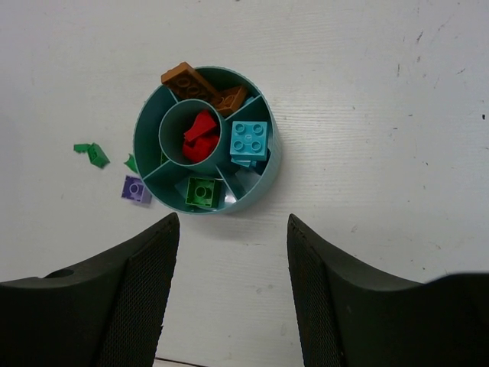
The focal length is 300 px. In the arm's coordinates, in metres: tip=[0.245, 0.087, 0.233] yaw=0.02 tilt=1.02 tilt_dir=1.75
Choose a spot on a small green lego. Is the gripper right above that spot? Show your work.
Small green lego: pixel (204, 190)
Spot straight below the gripper: (284, 222)
Gap right in the image ≈ -0.088 m
Gap up in the image ≈ 0.036 m
Image right, in the arm's axes = (cos(yaw), sin(yaw)) = (cos(0.02), sin(0.02)) = (1.000, 0.020)
Image up, in the arm's axes = (-sin(yaw), cos(yaw)) = (-0.020, 1.000)
Move = gap right × image right + gap up × image up = -0.088 × (1.000, 0.020) + 0.036 × (-0.020, 1.000) = (-0.089, 0.034) m
Target = tip + move = (0.245, 0.087) + (-0.089, 0.034) = (0.156, 0.121) m
Distance to move = √((-0.089)² + 0.034²) = 0.095 m
Lined up (within 0.02 m)? 0.095 ≥ 0.02, so no
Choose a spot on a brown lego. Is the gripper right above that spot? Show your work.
Brown lego: pixel (182, 79)
Spot straight below the gripper: (284, 222)
Gap right in the image ≈ -0.089 m
Gap up in the image ≈ 0.141 m
Image right, in the arm's axes = (cos(yaw), sin(yaw)) = (cos(0.02), sin(0.02)) = (1.000, 0.020)
Image up, in the arm's axes = (-sin(yaw), cos(yaw)) = (-0.020, 1.000)
Move = gap right × image right + gap up × image up = -0.089 × (1.000, 0.020) + 0.141 × (-0.020, 1.000) = (-0.092, 0.139) m
Target = tip + move = (0.245, 0.087) + (-0.092, 0.139) = (0.153, 0.226) m
Distance to move = √((-0.092)² + 0.139²) = 0.167 m
Lined up (within 0.02 m)? 0.167 ≥ 0.02, so no
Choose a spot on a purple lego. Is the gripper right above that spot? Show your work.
Purple lego: pixel (134, 191)
Spot straight below the gripper: (284, 222)
Gap right in the image ≈ -0.196 m
Gap up in the image ≈ 0.039 m
Image right, in the arm's axes = (cos(yaw), sin(yaw)) = (cos(0.02), sin(0.02)) = (1.000, 0.020)
Image up, in the arm's axes = (-sin(yaw), cos(yaw)) = (-0.020, 1.000)
Move = gap right × image right + gap up × image up = -0.196 × (1.000, 0.020) + 0.039 × (-0.020, 1.000) = (-0.197, 0.035) m
Target = tip + move = (0.245, 0.087) + (-0.197, 0.035) = (0.048, 0.122) m
Distance to move = √((-0.197)² + 0.035²) = 0.200 m
Lined up (within 0.02 m)? 0.200 ≥ 0.02, so no
